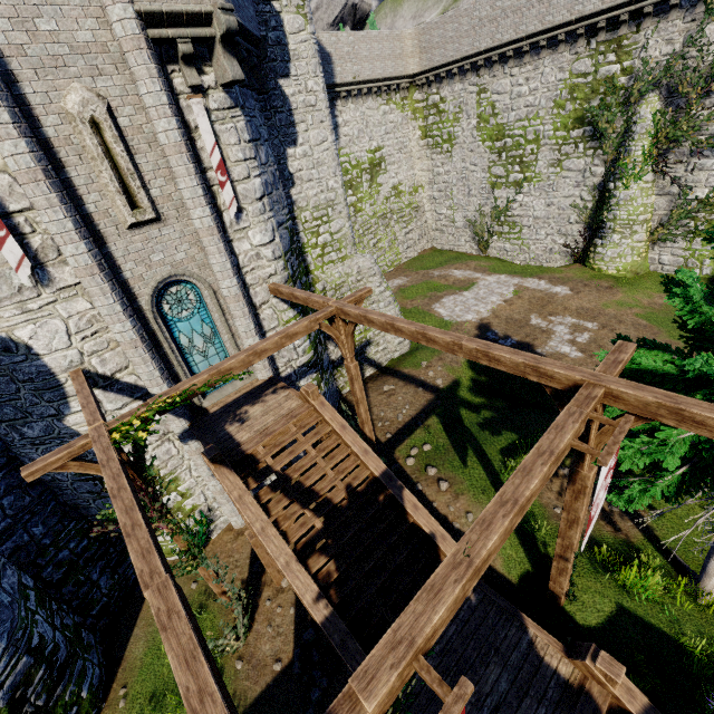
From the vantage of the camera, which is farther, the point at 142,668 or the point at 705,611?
the point at 142,668

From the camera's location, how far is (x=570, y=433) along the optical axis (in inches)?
174

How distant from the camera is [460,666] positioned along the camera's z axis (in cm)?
695

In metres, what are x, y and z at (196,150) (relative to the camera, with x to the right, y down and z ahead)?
(-4.17, -5.38, 9.29)

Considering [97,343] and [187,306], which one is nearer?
[97,343]

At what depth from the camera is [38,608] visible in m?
9.00

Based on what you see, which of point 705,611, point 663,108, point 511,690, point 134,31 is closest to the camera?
point 511,690

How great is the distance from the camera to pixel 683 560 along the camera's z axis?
9.22 meters

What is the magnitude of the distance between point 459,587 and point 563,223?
2784 centimetres

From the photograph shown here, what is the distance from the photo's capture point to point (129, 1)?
725 centimetres

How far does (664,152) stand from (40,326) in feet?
93.7

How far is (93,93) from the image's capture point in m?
7.63

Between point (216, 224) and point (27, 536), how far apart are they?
33.9 feet

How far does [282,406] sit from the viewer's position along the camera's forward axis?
1056 centimetres

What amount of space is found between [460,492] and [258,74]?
582 inches

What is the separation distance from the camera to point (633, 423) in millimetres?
5078

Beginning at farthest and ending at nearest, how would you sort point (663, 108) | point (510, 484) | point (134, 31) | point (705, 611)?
point (663, 108), point (705, 611), point (134, 31), point (510, 484)

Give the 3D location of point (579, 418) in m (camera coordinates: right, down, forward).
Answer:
(2.86, 0.79, 4.58)

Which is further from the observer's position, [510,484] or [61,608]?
[61,608]

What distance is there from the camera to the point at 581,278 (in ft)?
75.2

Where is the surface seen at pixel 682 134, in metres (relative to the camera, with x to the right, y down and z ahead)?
(16.75, -11.47, 18.39)

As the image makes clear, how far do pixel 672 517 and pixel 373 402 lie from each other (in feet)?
35.1

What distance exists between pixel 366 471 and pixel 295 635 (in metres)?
5.28
